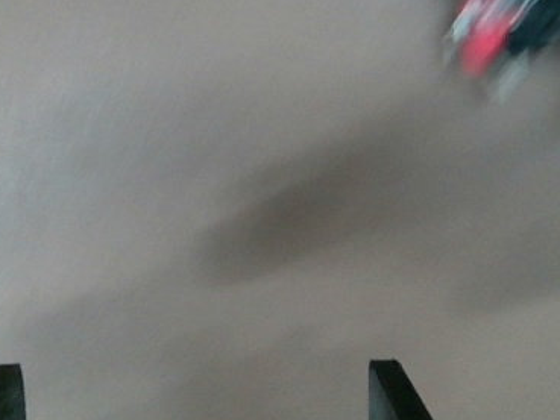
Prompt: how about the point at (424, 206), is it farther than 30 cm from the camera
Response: no

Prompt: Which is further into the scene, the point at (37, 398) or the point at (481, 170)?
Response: the point at (37, 398)

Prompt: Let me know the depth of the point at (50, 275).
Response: about 21.2 cm

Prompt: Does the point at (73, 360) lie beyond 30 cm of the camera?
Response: no

